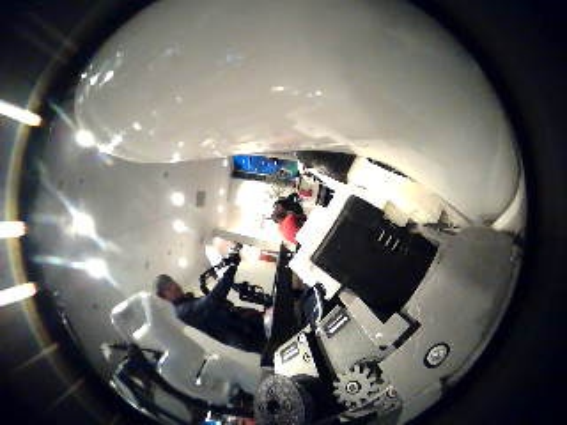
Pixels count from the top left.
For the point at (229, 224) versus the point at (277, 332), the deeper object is the point at (229, 224).
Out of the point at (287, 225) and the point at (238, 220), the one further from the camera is the point at (238, 220).
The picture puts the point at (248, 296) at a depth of 1.0 meters.
